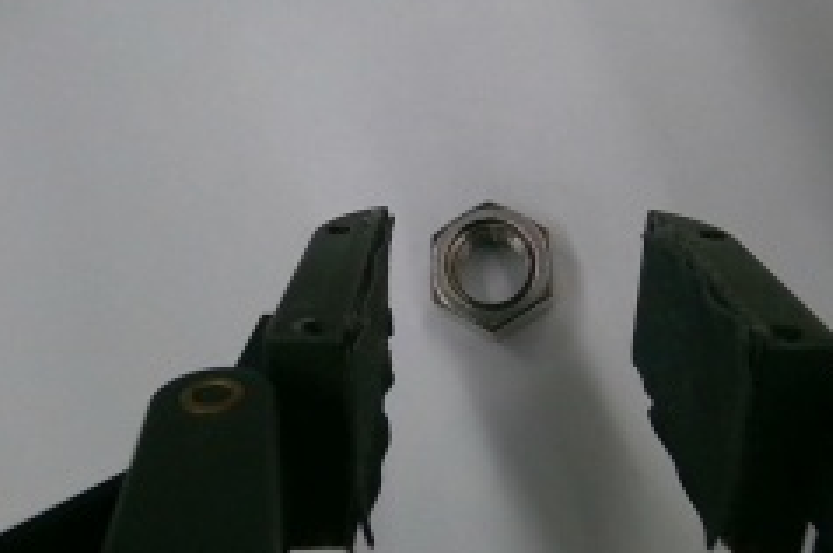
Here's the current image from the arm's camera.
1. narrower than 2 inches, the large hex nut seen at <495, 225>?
yes
